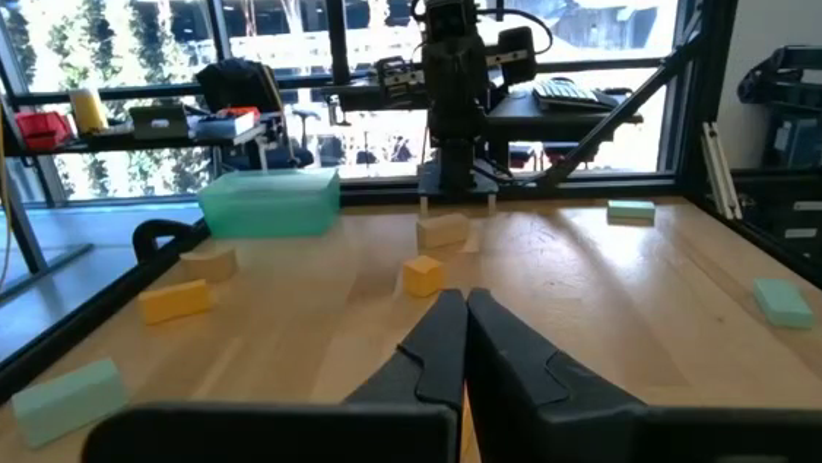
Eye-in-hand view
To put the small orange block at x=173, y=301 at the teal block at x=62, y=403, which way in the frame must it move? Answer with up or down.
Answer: down
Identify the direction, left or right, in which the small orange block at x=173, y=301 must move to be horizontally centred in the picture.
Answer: right
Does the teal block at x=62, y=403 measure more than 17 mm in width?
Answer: yep
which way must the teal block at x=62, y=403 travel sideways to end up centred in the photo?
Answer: right
